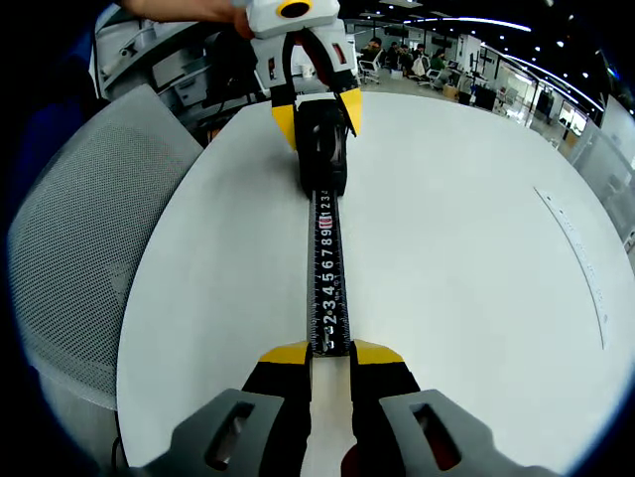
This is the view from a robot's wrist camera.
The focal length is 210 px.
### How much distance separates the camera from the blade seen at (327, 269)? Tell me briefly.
146 millimeters or so.

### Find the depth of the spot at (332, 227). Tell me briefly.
It's 169 millimeters away.

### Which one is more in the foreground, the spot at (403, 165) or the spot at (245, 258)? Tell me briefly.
The spot at (245, 258) is in front.

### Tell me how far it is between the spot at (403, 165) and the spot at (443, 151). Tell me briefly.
Roughly 94 millimeters.

